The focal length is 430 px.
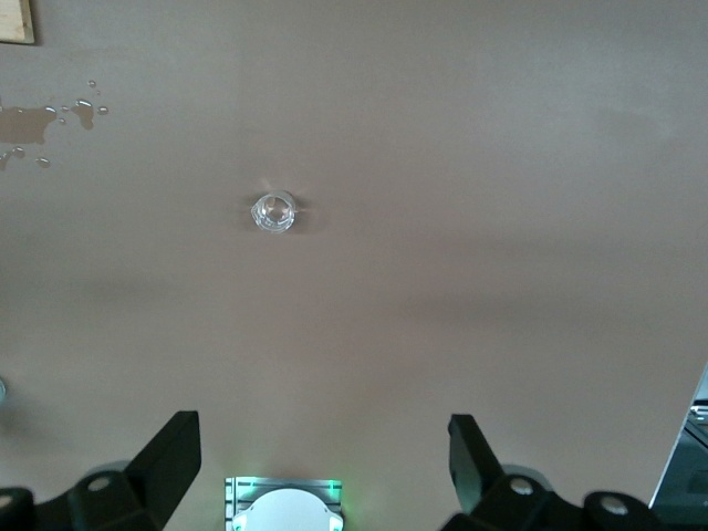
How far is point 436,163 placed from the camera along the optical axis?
0.57 metres

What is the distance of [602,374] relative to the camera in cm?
69.3

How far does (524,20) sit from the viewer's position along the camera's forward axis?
1.720 ft

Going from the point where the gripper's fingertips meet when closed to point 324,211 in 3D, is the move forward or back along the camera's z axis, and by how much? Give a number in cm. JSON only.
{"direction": "forward", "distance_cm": 42.0}

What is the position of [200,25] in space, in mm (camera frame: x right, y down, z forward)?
(-187, -289, 507)

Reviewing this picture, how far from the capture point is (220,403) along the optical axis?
0.67 m

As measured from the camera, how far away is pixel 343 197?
0.58 meters

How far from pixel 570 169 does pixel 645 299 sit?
0.813ft

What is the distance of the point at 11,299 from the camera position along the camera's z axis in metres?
0.60

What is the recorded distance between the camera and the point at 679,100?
1.854 feet

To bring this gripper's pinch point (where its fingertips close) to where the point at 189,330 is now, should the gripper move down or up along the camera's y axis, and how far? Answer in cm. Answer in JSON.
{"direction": "down", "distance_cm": 3.2}

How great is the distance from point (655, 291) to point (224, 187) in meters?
0.66

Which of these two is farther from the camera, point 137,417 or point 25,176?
point 137,417

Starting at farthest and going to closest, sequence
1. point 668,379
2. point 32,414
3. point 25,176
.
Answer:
point 668,379
point 32,414
point 25,176

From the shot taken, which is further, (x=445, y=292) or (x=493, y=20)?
(x=445, y=292)

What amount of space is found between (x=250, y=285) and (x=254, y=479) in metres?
0.35

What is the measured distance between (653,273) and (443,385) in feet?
1.18

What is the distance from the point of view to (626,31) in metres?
0.54

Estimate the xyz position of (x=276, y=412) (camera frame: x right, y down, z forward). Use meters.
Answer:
(-0.129, 0.230, 0.679)

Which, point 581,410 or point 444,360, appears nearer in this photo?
point 444,360

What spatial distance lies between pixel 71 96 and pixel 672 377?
0.98 m

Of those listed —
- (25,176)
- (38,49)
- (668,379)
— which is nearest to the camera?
(38,49)

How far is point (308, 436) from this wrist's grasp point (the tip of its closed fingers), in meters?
0.58

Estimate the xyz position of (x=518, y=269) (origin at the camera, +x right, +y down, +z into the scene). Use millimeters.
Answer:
(237, 3, 627)

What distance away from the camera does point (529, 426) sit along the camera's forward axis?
71.6cm

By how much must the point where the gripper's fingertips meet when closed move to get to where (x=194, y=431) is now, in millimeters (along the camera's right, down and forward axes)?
(-45, -3, -17)

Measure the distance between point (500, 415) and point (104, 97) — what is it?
2.416ft
